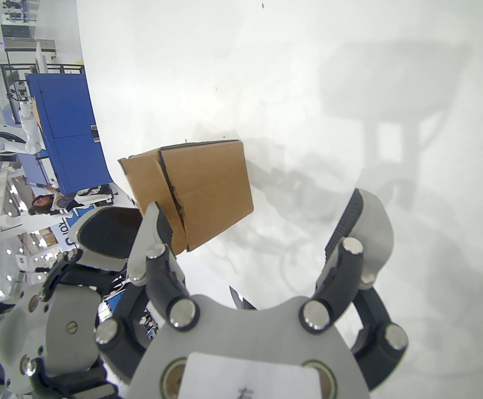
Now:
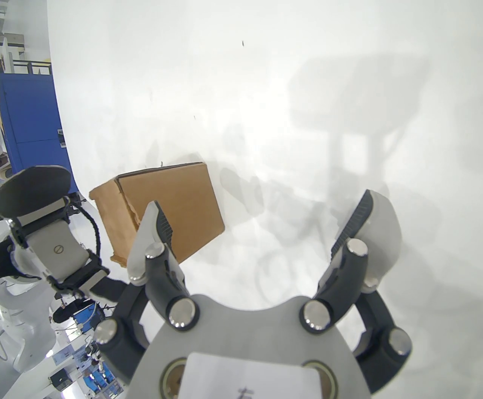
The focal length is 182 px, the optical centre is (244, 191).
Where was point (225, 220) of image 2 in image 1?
[255, 200]
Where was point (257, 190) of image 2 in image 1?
[289, 168]
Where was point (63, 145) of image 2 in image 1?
[97, 139]
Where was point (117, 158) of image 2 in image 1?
[150, 146]
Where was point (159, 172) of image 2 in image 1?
[198, 148]
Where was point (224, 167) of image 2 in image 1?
[255, 147]
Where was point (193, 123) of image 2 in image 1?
[225, 106]
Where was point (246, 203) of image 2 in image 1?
[277, 181]
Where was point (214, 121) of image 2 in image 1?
[247, 101]
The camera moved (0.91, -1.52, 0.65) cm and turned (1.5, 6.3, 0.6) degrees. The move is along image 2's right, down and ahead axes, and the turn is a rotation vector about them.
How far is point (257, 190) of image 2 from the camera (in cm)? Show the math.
Same point in image 1: (289, 168)
Lens distortion: small
Corrected for the turn = (289, 168) rotated by (-1.5, -6.3, -0.6) degrees = (268, 173)
Parallax in y = 173 - 190 = -17 px
Pixels from centre = 173 - 191 = -18 px
Depth = (focal length * move down - pixels from centre * move ahead) / parallax = (182 * (-1.52) - (-18) * 0.65) / (-17) = (-276.64 - (-11.7)) / (-17) = -264.94 / (-17) = 15.6 cm
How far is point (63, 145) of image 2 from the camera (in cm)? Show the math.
Same point in image 1: (97, 139)
Lens distortion: too large to triangulate
Depth by eye: about 89.4 cm
